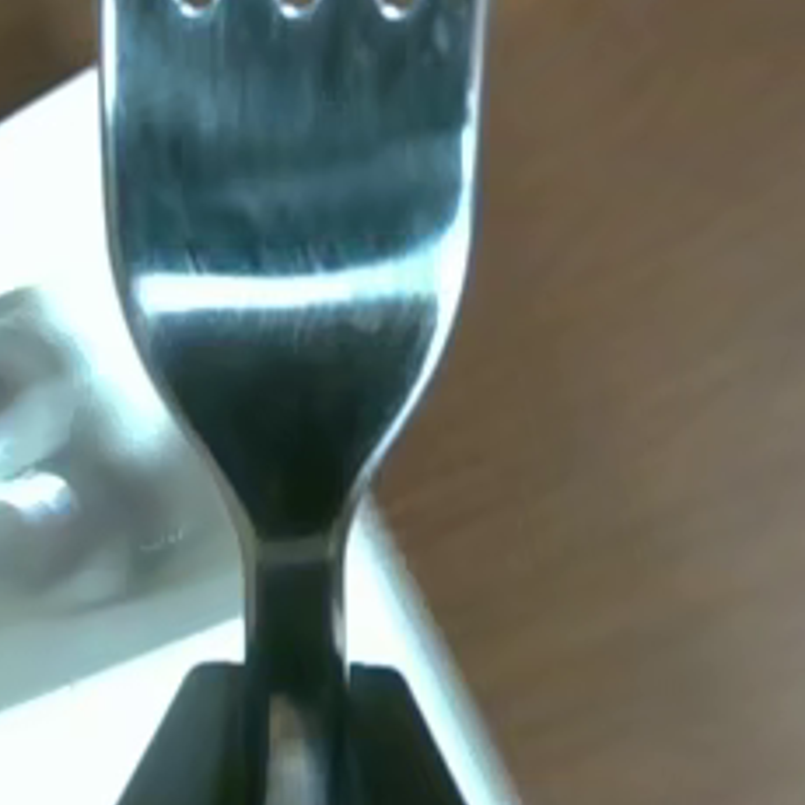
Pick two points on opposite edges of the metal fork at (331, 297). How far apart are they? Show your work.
Actual size ≈ 2.5 cm
Edge pixels: (124, 289), (457, 302)
Size in the image = √((457 − 124)² + (302 − 289)²) = 333 px
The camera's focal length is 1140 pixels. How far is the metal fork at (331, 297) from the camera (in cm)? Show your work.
Depth = focal length × actual size / size in the image = 1140 × 2.5 / 333 = 8.6 cm
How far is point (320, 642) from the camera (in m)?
0.088
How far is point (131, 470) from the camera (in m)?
0.285
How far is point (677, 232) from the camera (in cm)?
25.6
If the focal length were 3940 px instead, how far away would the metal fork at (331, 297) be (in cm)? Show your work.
Depth = focal length × actual size / size in the image = 3940 × 2.5 / 333 = 29.6 cm
